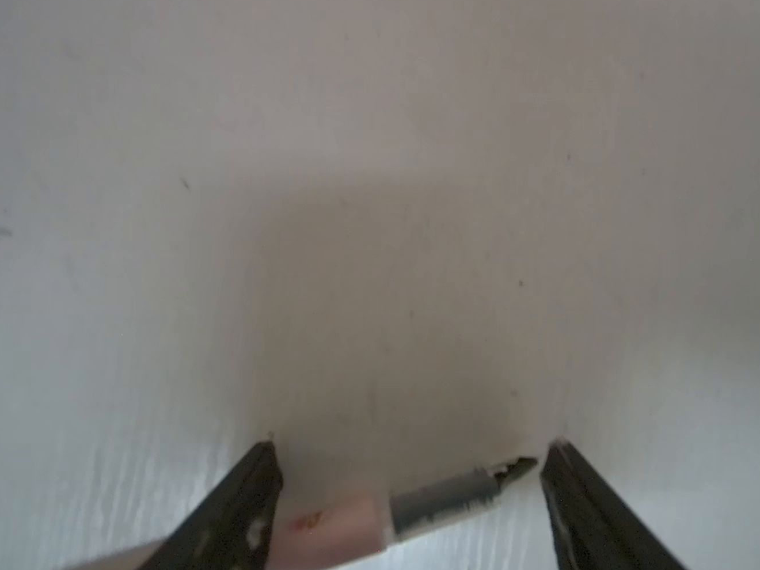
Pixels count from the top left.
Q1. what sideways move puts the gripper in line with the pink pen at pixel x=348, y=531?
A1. 0.6 inches left

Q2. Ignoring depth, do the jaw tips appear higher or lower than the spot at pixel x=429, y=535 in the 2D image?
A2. higher

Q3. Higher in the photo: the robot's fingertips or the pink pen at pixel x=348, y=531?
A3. the robot's fingertips

